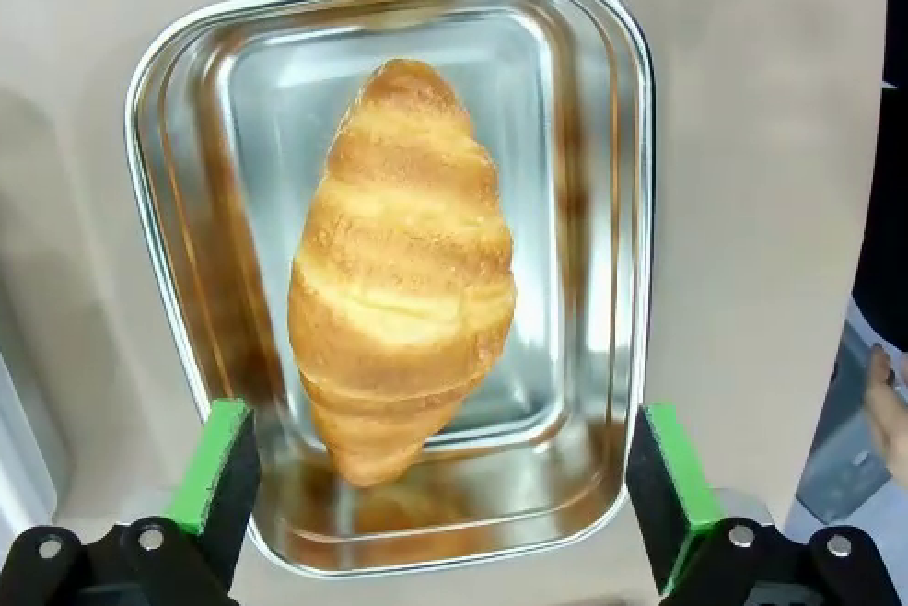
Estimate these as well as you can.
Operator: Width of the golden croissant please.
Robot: 6.3 centimetres.
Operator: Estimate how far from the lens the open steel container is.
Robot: 16.6 centimetres.
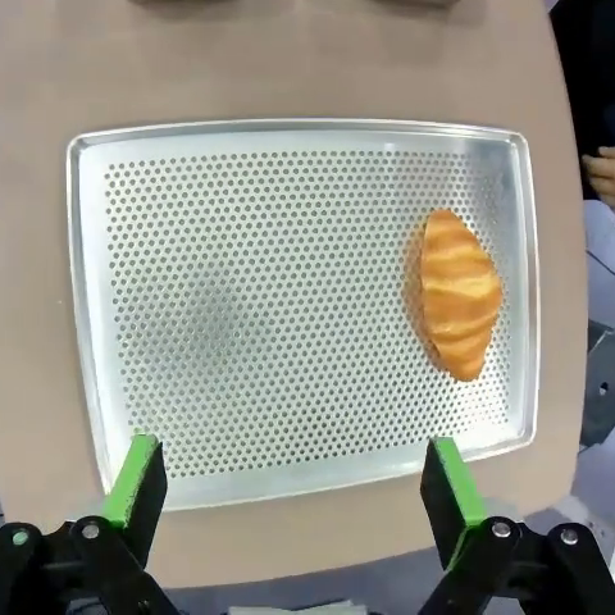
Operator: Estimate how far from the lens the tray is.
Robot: 36.3 centimetres.
